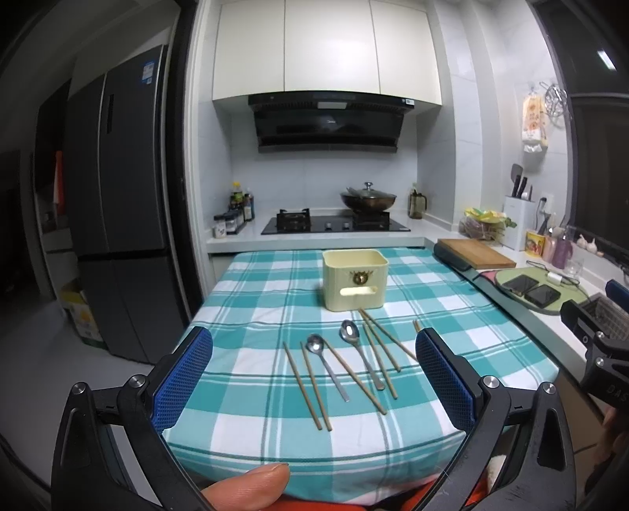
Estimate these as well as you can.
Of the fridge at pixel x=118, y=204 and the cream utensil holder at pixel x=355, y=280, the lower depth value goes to the cream utensil holder.
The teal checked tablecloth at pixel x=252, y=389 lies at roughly 14.6 inches from the camera.
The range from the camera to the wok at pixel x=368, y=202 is 46.9 inches.
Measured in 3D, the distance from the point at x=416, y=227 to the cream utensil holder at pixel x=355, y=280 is 33.3 inches.
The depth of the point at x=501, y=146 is 32.9 inches.
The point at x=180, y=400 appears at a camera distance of 2.9 inches.
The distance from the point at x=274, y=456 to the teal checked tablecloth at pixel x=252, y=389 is 5.5 inches.
